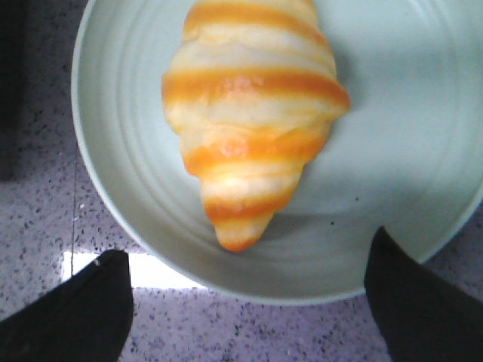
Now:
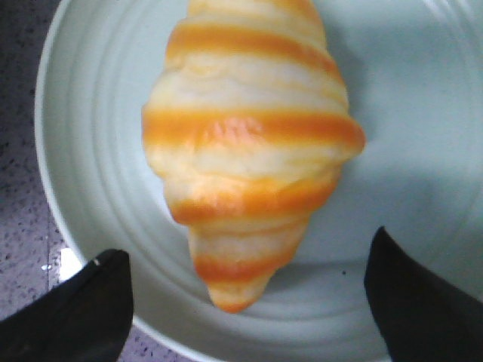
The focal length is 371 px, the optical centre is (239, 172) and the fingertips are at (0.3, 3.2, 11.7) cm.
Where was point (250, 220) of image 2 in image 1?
[253, 163]
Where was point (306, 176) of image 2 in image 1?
[299, 125]
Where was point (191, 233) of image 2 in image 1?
[203, 180]
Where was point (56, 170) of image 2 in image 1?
[88, 131]
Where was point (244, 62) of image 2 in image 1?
[250, 31]
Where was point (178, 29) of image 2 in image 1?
[195, 6]
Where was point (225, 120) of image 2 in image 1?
[233, 76]
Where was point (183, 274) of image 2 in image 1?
[195, 223]
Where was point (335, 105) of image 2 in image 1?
[324, 69]
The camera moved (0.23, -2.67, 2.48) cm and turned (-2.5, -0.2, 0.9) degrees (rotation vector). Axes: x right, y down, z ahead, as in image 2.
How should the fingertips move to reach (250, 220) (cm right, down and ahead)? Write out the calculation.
In image 1: (253, 163)
Lens distortion: small
Without the rotation = (253, 163) rotated by (2.5, 0.2, -0.9) degrees = (254, 147)
Shift in y = 147 - 220 = -73 px
Pixels from centre = 147 - 172 = -25 px
Depth = (focal length * move down - pixels from centre * move ahead) / shift = (371 * (-2.67) - (-25) * 2.48) / (-73) = (-990.57 - (-62)) / (-73) = -928.57 / (-73) = 12.7 cm
Right of the camera = (x - centre x) * depth / focal length = (250 - 239) * 12.7 / 371 = 0.4 cm
Down from the camera = (y - centre y) * depth / focal length = (220 - 172) * 12.7 / 371 = 1.6 cm
From the fingertips = (right, down, depth) - fingertips = (0.4, 1.6, 12.7) - (0.3, 3.2, 11.7) = (0.1, -1.6, 1.0) cm
Between the fingers? no
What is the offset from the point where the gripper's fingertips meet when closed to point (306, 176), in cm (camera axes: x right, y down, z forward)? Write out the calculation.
In image 1: (299, 125)
Lens distortion: small
Without the rotation = (299, 125) rotated by (2.5, 0.2, -0.9) degrees = (300, 107)
Shift in y = 107 - 176 = -69 px
Pixels from centre = 107 - 172 = -65 px
Depth = (focal length * move down - pixels from centre * move ahead) / shift = (371 * (-2.67) - (-65) * 2.48) / (-69) = (-990.57 - (-161.2)) / (-69) = -829.37 / (-69) = 12.0 cm
Right of the camera = (x - centre x) * depth / focal length = (306 - 239) * 12.0 / 371 = 2.2 cm
Down from the camera = (y - centre y) * depth / focal length = (176 - 172) * 12.0 / 371 = 0.1 cm
From the fingertips = (right, down, depth) - fingertips = (2.2, 0.1, 12.0) - (0.3, 3.2, 11.7) = (1.9, -3.1, 0.3) cm
Between the fingers? no
